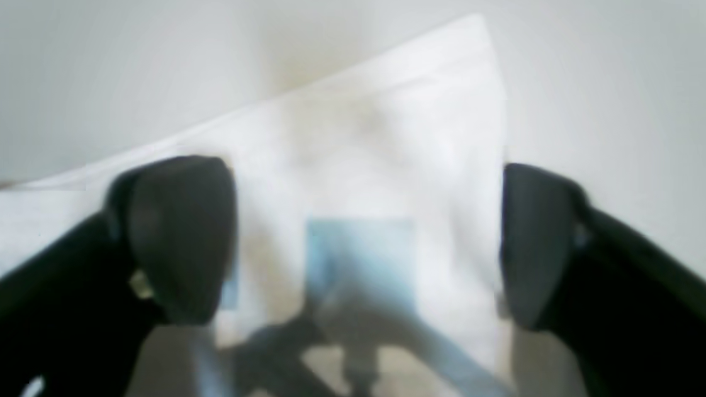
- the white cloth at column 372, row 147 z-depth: 4.7 inches
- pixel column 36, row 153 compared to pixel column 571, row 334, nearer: pixel column 571, row 334
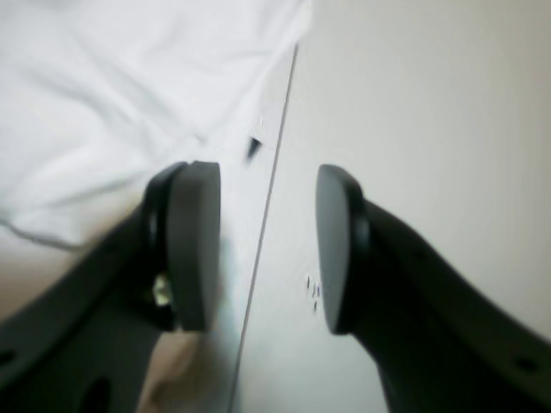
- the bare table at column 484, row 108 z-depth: 9.4 inches
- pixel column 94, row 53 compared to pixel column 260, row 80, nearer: pixel column 94, row 53
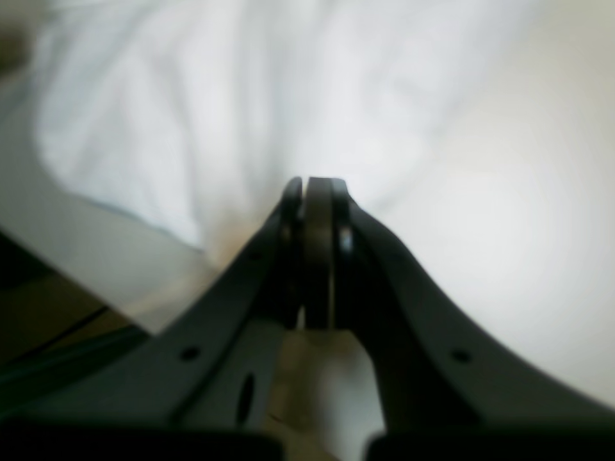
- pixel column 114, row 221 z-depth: 8.1 inches
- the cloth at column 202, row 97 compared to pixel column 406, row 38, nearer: pixel column 406, row 38
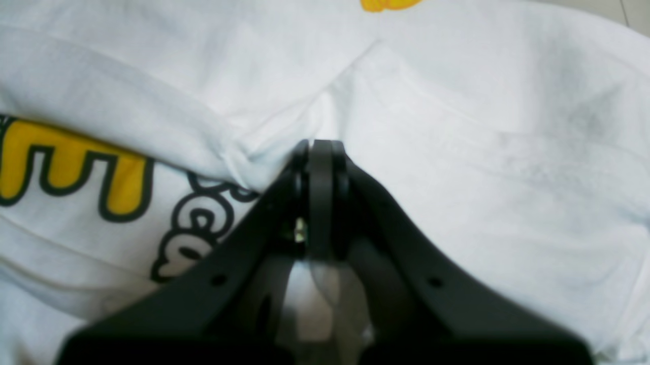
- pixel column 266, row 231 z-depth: 2.9 inches
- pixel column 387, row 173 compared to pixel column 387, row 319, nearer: pixel column 387, row 319
